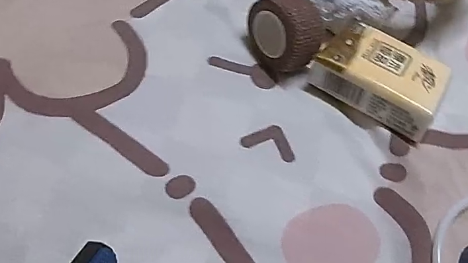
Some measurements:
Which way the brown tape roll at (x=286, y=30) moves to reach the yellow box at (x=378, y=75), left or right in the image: right.
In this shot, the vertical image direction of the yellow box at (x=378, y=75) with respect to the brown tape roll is down.
